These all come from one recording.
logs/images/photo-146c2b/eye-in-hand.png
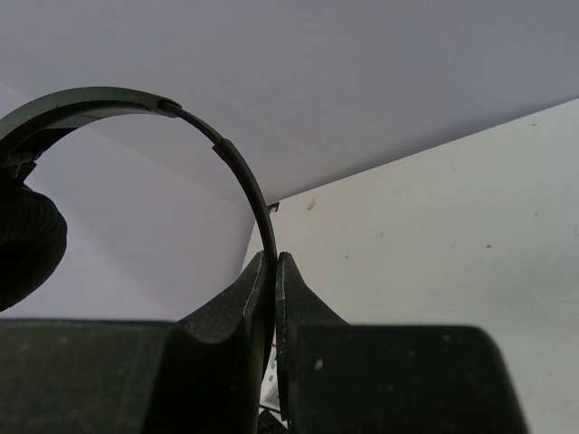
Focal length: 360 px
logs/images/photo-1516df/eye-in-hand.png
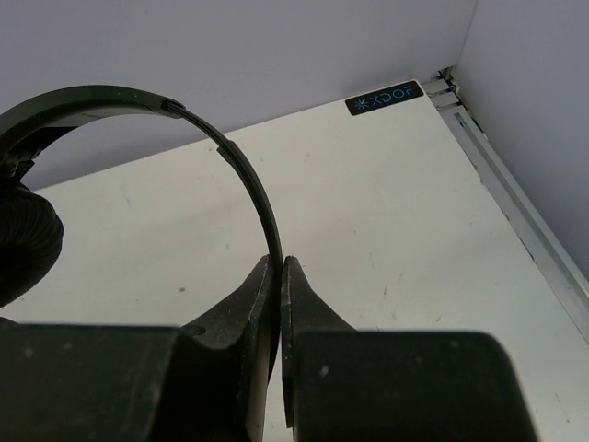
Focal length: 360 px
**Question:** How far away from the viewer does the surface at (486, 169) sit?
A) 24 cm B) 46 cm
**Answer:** B

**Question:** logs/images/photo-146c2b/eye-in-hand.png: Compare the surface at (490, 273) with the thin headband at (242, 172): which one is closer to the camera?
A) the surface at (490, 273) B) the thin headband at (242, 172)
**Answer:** B

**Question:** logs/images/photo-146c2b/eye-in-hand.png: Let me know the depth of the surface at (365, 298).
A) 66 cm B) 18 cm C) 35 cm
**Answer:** A

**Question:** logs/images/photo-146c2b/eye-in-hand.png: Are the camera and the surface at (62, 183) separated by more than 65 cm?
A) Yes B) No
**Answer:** A

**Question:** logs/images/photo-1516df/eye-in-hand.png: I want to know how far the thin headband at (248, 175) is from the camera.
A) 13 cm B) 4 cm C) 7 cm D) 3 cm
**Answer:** A

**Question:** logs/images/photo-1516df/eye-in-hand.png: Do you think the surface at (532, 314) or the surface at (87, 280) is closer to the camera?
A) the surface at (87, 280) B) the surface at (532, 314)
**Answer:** B

